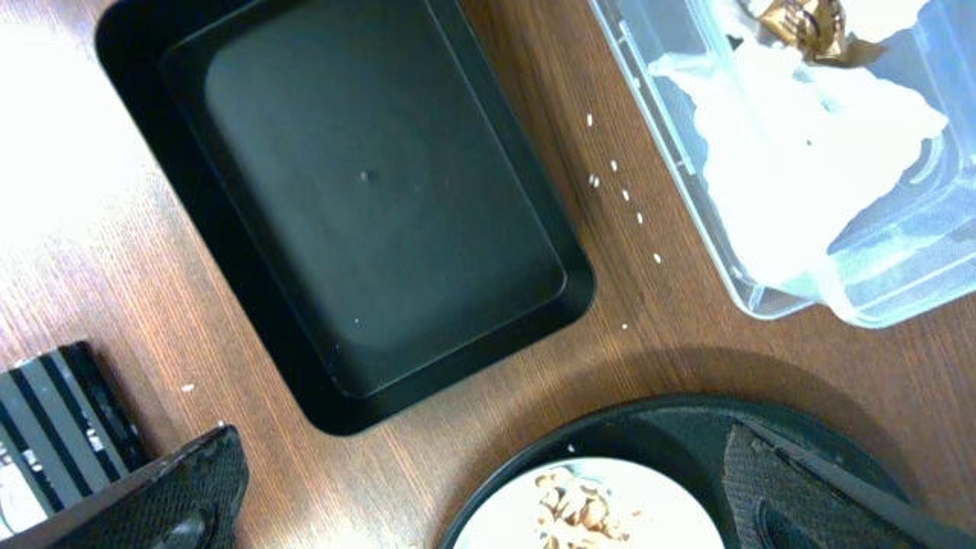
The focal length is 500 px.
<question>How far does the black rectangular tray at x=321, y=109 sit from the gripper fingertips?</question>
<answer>10.8 in.</answer>
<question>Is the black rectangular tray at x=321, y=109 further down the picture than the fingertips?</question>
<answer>No.</answer>
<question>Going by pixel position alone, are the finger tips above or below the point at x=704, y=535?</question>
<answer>Above.</answer>
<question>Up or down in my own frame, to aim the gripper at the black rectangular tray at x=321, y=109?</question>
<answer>Up.</answer>
